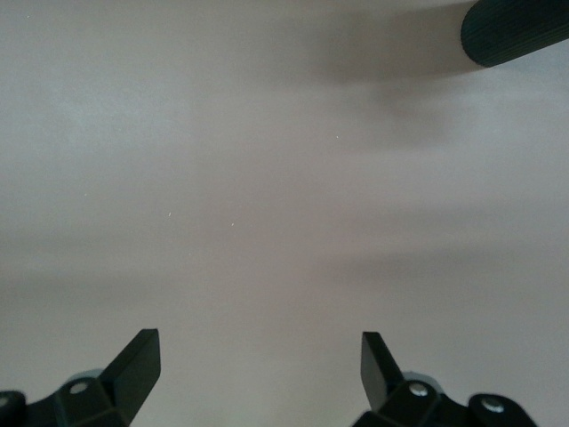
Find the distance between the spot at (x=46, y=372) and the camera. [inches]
approximately 22.8in
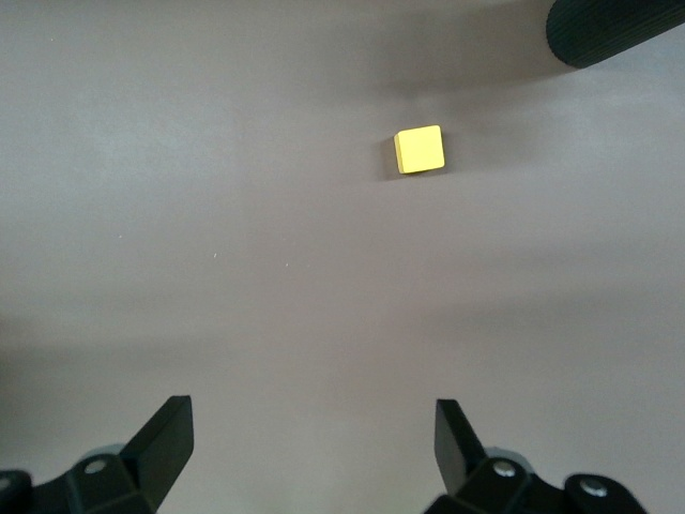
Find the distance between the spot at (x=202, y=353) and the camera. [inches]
approximately 23.4in
